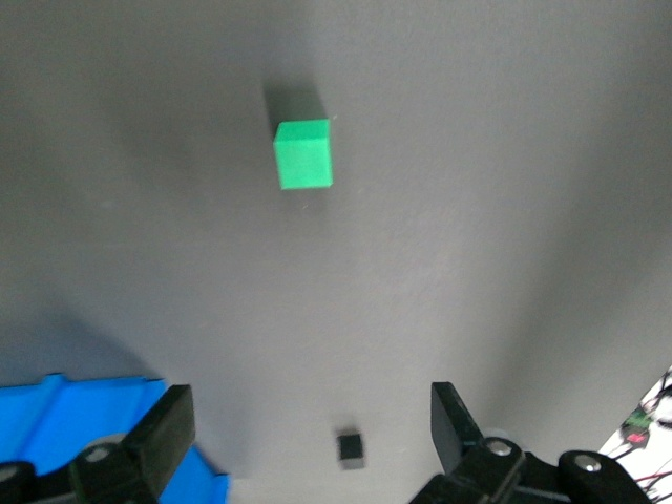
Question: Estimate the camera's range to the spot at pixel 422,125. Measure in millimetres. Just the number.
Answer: 292

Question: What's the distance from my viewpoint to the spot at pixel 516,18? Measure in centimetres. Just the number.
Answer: 24.9

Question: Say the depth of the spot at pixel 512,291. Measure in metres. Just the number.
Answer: 0.398

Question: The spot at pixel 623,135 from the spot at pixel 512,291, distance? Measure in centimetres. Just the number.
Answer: 16.4

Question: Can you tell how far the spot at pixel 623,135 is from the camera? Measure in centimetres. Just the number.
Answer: 29.8

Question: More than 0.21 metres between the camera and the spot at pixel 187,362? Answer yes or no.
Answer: yes

